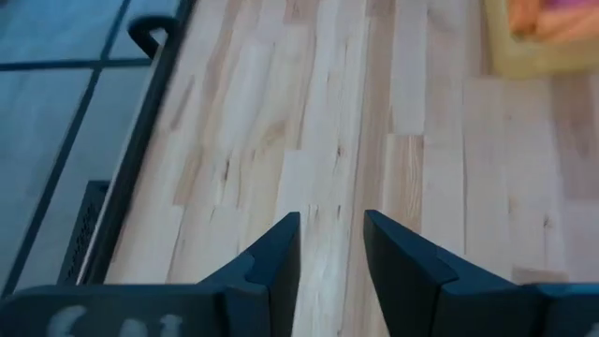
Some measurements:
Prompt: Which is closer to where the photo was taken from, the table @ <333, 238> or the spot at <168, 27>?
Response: the table @ <333, 238>

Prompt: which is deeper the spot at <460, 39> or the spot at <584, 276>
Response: the spot at <460, 39>

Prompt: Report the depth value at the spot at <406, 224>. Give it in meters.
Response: ~0.341 metres

